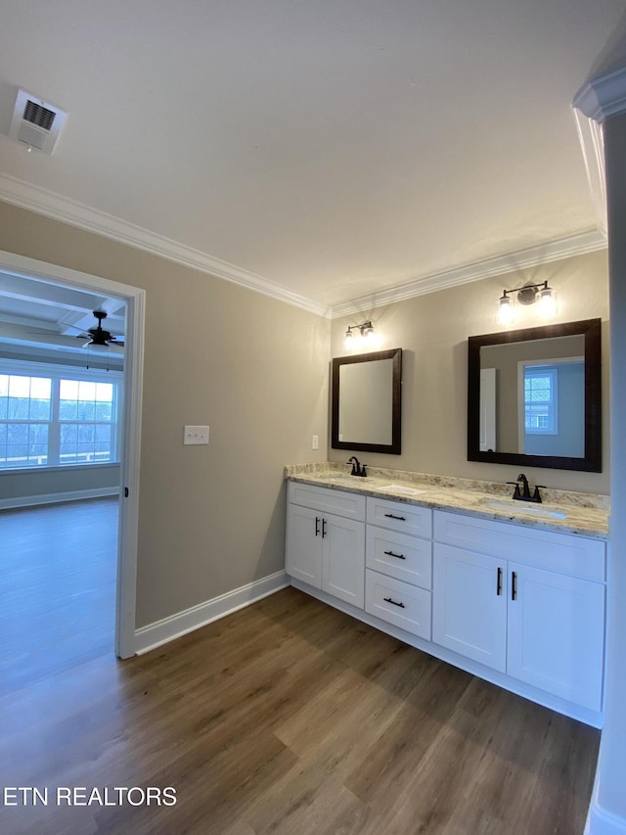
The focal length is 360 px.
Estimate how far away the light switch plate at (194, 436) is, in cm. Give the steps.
Edge pixels: (183, 435), (209, 435)
Actual size ~ 17.5 cm
Size in pixels = 209 - 183 = 26 px
Distance = focal length * actual size / size in pixels = 360 * 17.5 / 26 = 242.3 cm
